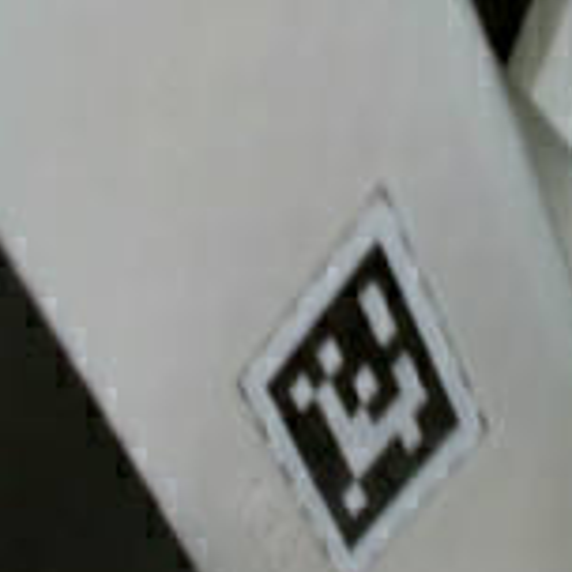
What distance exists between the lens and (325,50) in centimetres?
7.5

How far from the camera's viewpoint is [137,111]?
7.7 centimetres

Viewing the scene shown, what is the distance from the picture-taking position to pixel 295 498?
0.289 ft

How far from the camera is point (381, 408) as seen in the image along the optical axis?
84mm

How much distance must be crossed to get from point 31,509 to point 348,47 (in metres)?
0.239

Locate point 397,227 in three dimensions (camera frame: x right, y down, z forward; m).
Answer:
(0.015, -0.004, 0.079)

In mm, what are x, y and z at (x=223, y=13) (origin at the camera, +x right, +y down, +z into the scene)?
(-8, -19, 74)

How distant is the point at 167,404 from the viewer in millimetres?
86

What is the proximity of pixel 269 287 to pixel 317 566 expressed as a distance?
0.027m

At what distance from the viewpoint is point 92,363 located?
85mm

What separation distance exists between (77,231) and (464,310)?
0.052 m

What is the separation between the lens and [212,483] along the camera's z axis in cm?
8.8

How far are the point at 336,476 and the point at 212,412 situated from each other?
19mm

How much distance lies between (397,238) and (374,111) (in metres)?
0.010

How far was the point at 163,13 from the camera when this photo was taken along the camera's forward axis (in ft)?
0.245

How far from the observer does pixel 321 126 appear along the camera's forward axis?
3.01 inches

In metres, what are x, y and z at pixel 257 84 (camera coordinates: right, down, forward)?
(-0.004, -0.014, 0.076)
